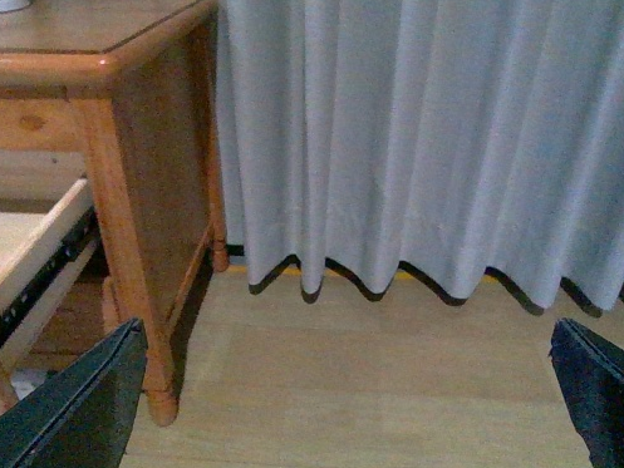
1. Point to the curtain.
(468, 108)
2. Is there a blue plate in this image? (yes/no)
No.
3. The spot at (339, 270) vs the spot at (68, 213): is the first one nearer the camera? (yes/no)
No.
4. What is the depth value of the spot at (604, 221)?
Approximately 84.7 cm.
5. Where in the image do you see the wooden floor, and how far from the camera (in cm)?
(407, 395), 76.1 cm
